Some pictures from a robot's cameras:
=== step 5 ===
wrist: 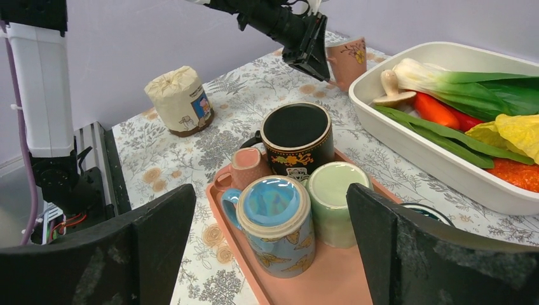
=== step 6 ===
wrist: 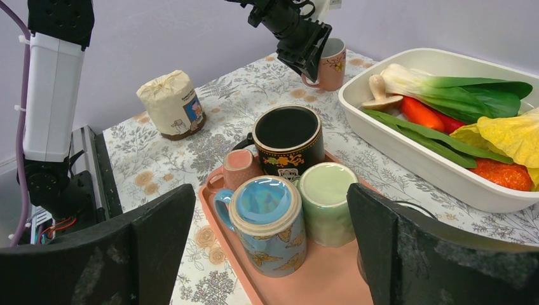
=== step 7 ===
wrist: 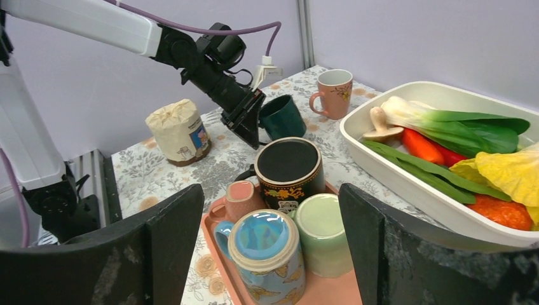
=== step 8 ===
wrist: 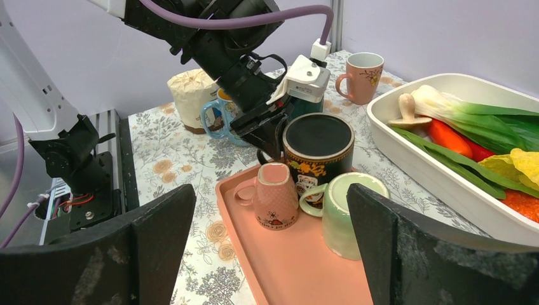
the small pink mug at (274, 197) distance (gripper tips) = 9 in
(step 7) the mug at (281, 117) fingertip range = 17 in
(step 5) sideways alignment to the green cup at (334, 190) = Right 3 in
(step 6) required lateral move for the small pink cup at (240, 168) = Left
